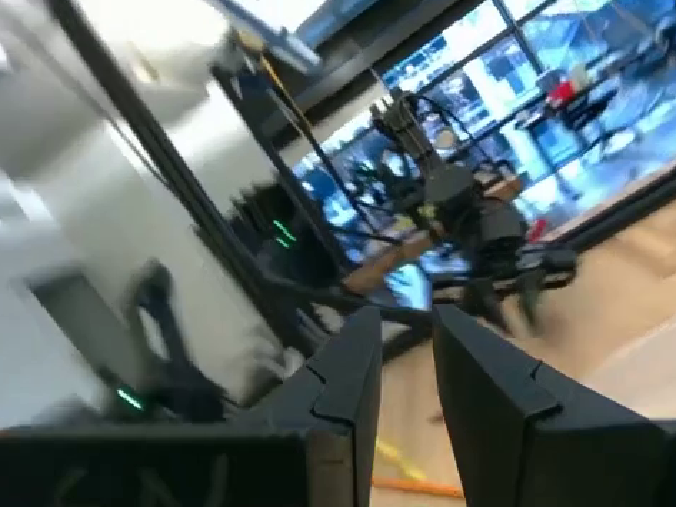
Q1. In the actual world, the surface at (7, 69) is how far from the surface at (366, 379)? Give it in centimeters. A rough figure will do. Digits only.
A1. 351

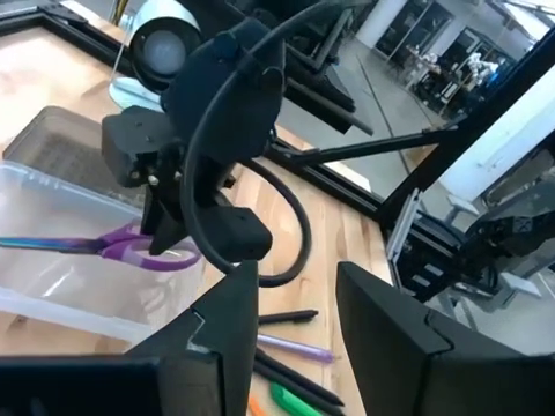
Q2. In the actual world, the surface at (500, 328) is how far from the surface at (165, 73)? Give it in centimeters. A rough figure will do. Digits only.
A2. 247

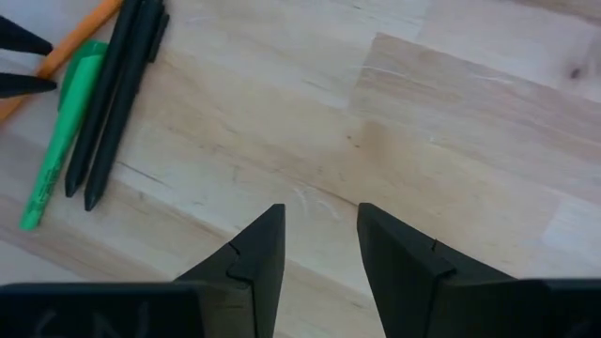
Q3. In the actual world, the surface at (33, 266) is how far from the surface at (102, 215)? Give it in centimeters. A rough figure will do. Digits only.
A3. 7

